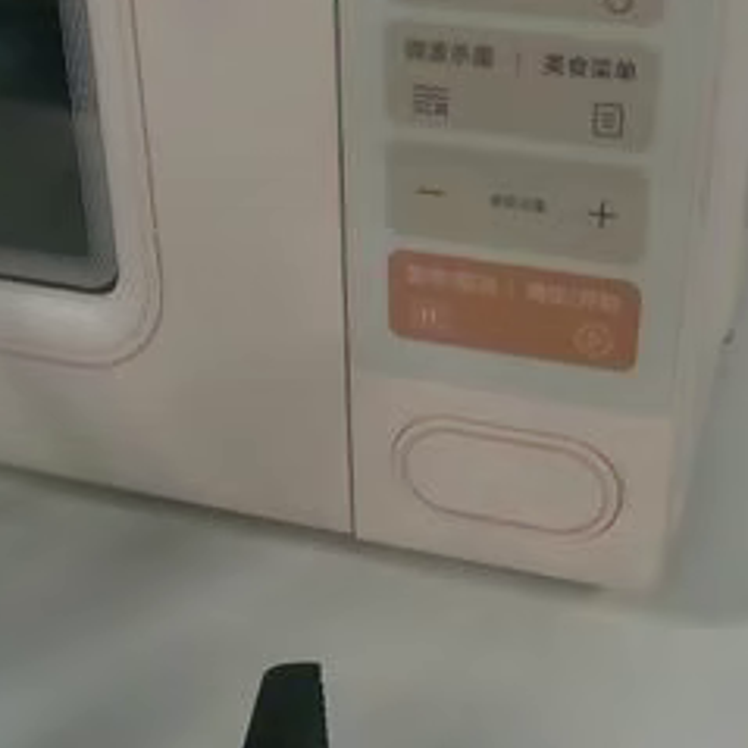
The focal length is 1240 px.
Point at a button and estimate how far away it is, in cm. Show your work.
Location: (511, 477)
Edges: (395, 459), (621, 497)
Apparent span = sqrt((621 - 395)**2 + (497 - 459)**2) = 229 px
Real span ~ 5.7 cm
Depth = focal length * real span / apparent span = 1240 * 5.7 / 229 = 30.9 cm
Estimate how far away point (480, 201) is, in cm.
27.2
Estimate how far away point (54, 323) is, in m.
0.32
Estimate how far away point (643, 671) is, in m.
0.30
